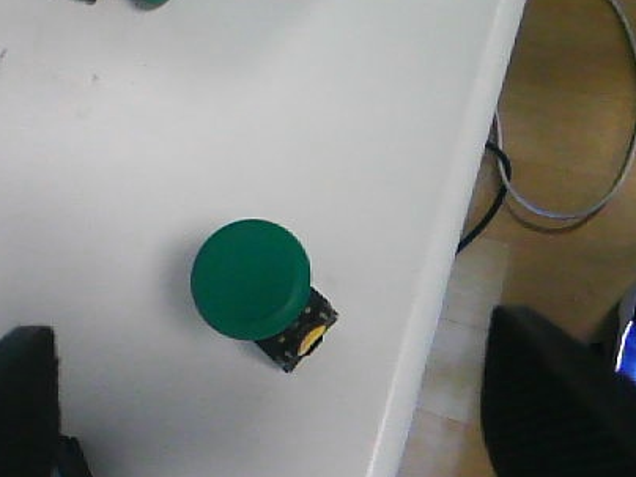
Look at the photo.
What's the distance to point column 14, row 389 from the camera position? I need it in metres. 0.094
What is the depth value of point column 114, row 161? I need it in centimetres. 34.3
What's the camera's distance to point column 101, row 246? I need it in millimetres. 333
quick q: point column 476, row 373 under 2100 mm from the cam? yes
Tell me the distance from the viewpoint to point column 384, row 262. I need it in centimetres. 31.2
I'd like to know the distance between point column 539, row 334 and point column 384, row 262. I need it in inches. 8.3
